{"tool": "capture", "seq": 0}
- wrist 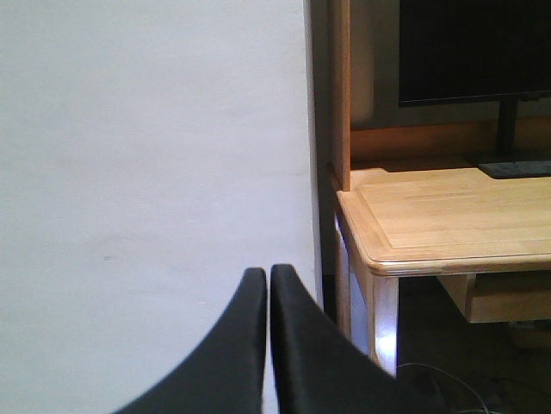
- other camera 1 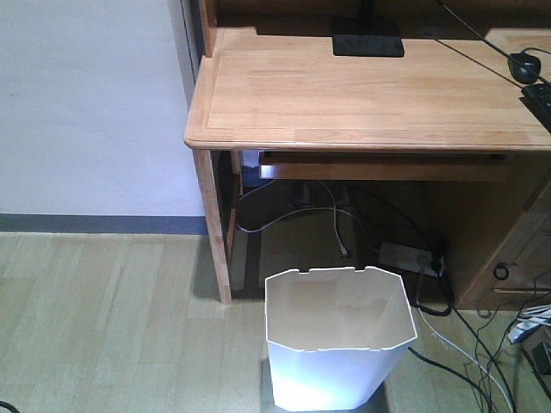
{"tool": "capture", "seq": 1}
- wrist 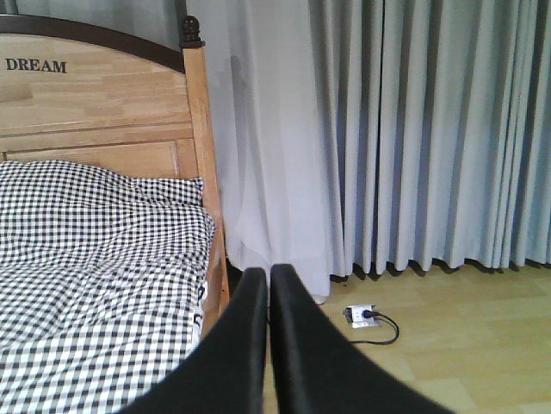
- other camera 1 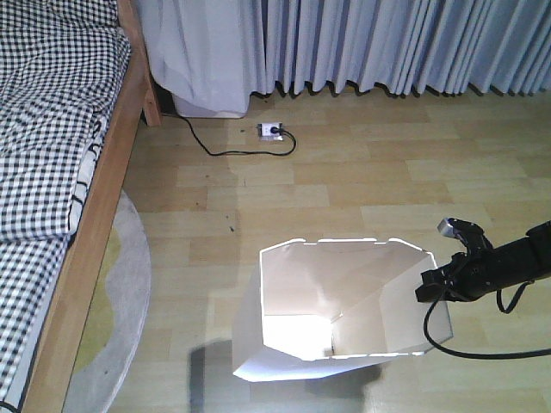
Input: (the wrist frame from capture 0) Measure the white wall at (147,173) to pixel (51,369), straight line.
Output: Approx. 564mm.
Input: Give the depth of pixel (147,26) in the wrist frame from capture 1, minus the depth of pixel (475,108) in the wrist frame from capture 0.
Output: 445mm.
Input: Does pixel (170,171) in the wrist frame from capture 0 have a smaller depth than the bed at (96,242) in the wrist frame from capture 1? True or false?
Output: True.
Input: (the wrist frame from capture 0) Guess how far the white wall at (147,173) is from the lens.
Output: Approx. 855mm.
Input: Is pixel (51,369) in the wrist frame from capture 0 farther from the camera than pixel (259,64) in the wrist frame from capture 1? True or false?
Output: False.
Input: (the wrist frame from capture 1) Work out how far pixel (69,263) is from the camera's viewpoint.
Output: Approx. 1082mm.
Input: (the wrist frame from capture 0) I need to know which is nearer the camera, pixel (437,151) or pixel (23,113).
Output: Pixel (23,113).
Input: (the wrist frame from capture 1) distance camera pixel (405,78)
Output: Approx. 1678mm.
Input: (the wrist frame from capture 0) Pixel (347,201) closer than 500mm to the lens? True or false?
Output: False.
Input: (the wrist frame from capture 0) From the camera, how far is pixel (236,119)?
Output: Approx. 817mm.
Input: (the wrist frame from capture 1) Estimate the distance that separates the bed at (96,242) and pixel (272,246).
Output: Approx. 646mm.
